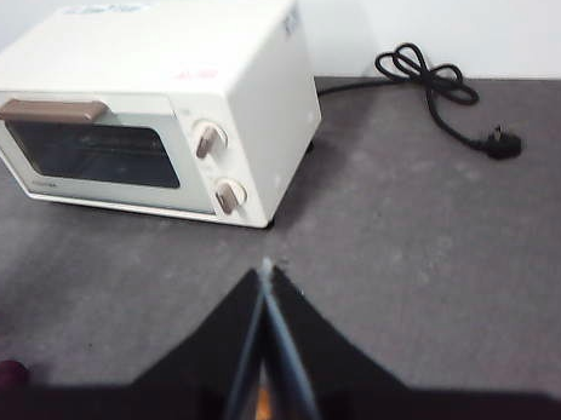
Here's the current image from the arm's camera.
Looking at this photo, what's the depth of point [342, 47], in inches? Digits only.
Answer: 31.9
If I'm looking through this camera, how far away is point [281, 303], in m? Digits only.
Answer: 0.111
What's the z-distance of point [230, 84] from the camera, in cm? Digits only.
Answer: 49.8
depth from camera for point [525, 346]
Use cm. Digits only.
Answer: 47.9
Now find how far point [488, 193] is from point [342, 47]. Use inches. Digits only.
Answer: 12.9
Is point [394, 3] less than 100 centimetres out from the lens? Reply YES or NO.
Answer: YES
